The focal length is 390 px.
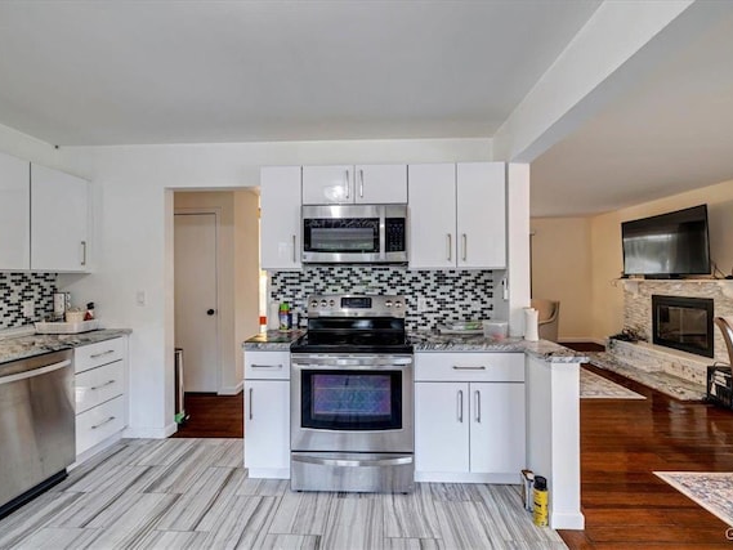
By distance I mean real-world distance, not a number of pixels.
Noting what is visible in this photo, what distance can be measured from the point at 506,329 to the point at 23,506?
321 cm

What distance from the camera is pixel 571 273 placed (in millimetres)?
7612

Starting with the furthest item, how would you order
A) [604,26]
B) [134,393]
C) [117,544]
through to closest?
[134,393]
[117,544]
[604,26]

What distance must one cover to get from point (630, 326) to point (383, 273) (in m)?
5.34

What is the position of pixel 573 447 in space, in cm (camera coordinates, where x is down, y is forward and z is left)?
(91, 209, -109)

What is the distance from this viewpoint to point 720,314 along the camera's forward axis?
188 inches

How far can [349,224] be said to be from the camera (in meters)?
2.77

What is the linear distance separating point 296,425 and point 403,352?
0.82 metres

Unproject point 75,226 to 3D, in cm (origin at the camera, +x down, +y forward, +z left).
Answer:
(-39, 307, 231)

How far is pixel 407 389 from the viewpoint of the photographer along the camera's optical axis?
244cm

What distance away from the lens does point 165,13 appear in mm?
1658

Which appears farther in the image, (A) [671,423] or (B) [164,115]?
(A) [671,423]

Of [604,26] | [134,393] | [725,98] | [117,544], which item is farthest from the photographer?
[134,393]

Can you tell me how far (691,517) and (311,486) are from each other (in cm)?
215

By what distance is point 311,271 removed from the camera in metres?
3.18

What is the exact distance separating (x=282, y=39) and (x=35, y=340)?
2.54m

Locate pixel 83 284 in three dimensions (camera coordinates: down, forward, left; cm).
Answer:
(8, 329, 241)

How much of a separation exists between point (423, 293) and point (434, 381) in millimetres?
837

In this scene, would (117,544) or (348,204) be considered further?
(348,204)

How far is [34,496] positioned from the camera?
7.70 feet

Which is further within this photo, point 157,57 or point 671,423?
point 671,423

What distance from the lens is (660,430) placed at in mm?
3436

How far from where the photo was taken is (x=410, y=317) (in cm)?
316
